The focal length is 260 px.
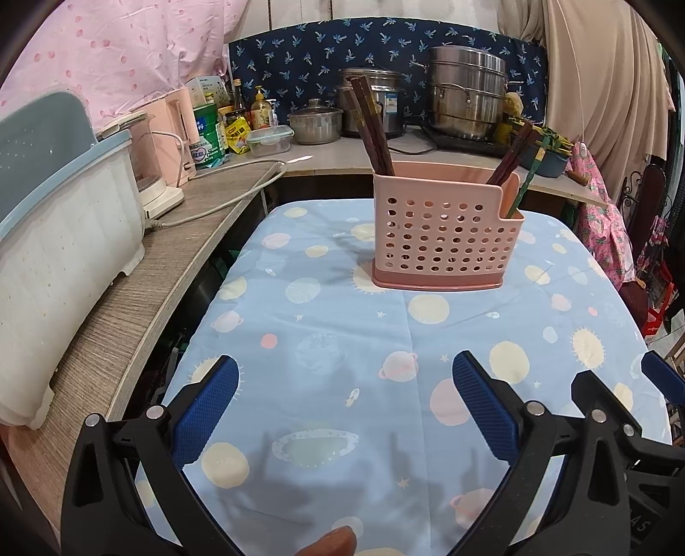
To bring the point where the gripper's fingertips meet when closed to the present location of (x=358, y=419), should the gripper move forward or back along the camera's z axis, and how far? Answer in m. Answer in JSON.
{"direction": "forward", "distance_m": 0.080}

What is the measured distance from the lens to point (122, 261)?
0.854ft

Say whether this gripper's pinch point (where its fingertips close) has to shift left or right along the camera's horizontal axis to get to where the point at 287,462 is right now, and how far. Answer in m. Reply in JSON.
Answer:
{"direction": "left", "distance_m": 0.047}

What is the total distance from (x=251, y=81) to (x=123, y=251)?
3.556ft

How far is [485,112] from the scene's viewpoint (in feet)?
2.03

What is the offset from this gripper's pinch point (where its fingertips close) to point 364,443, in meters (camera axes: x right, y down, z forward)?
(0.018, 0.108, 0.062)

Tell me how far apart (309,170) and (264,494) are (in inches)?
24.62

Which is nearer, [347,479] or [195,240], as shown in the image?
[347,479]

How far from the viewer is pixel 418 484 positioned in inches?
6.29

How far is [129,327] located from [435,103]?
955mm

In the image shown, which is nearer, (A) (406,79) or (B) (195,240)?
(B) (195,240)

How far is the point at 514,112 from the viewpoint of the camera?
682 millimetres

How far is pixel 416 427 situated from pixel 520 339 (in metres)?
0.16

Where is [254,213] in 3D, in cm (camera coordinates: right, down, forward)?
(-22.2, -16.1, 62.1)

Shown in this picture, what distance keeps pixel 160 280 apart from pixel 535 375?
45.2 centimetres

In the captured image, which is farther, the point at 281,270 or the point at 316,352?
the point at 281,270

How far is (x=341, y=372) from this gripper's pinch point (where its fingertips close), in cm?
13.2

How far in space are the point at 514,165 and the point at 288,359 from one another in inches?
12.19

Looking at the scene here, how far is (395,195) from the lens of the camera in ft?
0.84

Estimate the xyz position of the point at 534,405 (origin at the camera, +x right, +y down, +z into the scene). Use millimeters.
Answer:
(62, 42, 62)

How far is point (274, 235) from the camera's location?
44.0 cm

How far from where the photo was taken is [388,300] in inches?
12.42

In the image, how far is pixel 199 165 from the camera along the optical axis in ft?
2.16

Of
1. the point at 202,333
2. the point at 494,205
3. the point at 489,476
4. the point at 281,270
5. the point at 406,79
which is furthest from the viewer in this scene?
the point at 406,79

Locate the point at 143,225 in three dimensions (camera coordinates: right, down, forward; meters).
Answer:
(-0.288, -0.075, 0.293)

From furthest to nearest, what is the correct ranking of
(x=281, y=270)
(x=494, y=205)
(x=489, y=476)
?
(x=281, y=270)
(x=494, y=205)
(x=489, y=476)

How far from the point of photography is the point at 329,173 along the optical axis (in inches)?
23.65
